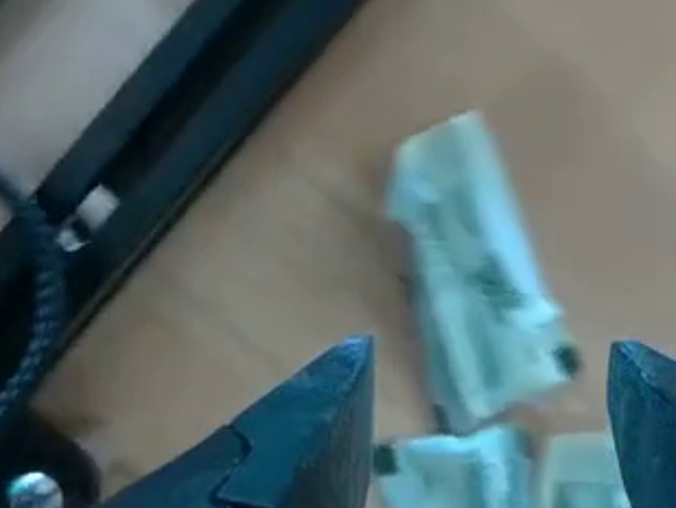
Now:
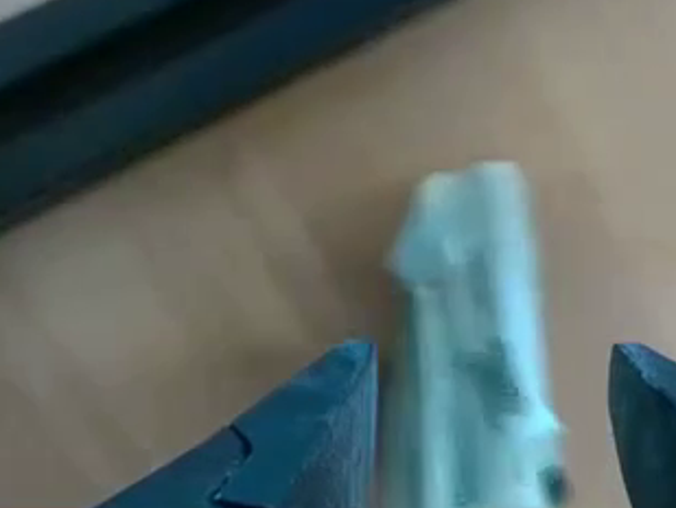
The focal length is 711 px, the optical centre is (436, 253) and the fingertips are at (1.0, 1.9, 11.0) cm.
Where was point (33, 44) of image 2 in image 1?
[128, 113]
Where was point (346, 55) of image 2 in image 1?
[338, 39]
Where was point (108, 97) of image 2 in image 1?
[185, 131]
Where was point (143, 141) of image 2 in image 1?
[217, 152]
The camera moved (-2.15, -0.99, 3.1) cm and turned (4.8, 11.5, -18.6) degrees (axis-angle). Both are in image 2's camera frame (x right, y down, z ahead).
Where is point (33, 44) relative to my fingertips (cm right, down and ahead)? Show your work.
Same point in image 1: (128, 113)
Lens distortion: small
Corrected for the turn = (128, 113) rotated by (-4.8, -11.5, 18.6) degrees = (11, 39)
Shift in x = 11 - 33 = -22 px
Pixels from centre = 11 - 436 = -425 px
Depth = (focal length × move right - pixels from centre × move ahead) / shift = (711 × (-2.15) - (-425) × 3.1) / (-22) = (-1528.65 - (-1317.5)) / (-22) = -211.15 / (-22) = 9.6 cm
Right of the camera = (x - centre x) × depth / focal length = (33 - 436) × 9.6 / 711 = -5.4 cm
Down from the camera = (y - centre y) × depth / focal length = (44 - 253) × 9.6 / 711 = -2.8 cm
Offset = (right, down, depth) - fingertips = (-5.4, -2.8, 9.6) - (1.0, 1.9, 11.0) = (-6.4, -4.7, -1.4) cm
If I closed now, would that point be between the fingertips? no
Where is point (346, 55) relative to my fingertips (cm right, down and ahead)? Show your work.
Same point in image 1: (338, 39)
Lens distortion: small
Corrected for the turn = (338, 39) rotated by (-4.8, -11.5, 18.6) degrees = (260, 51)
Shift in x = 260 - 346 = -86 px
Pixels from centre = 260 - 436 = -176 px
Depth = (focal length × move right - pixels from centre × move ahead) / shift = (711 × (-2.15) - (-176) × 3.1) / (-86) = (-1528.65 - (-545.6)) / (-86) = -983.05 / (-86) = 11.4 cm
Right of the camera = (x - centre x) × depth / focal length = (346 - 436) × 11.4 / 711 = -1.4 cm
Down from the camera = (y - centre y) × depth / focal length = (55 - 253) × 11.4 / 711 = -3.2 cm
Offset = (right, down, depth) - fingertips = (-1.4, -3.2, 11.4) - (1.0, 1.9, 11.0) = (-2.4, -5.1, 0.4) cm
If I closed now, would that point be between the fingertips? no
